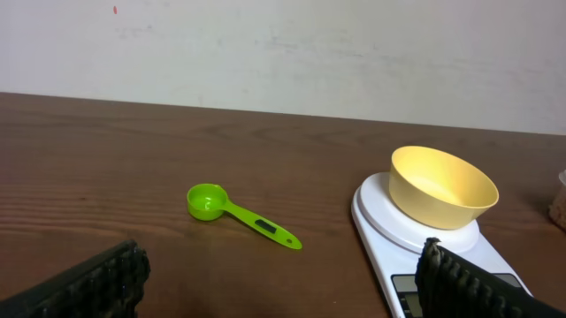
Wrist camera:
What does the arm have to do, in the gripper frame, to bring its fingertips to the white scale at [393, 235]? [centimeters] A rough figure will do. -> The fingertips will meet the white scale at [393, 235] after a gripper-frame move of 12 centimeters to the right, 13 centimeters down and 17 centimeters forward.
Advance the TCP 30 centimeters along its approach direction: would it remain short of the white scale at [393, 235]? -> no
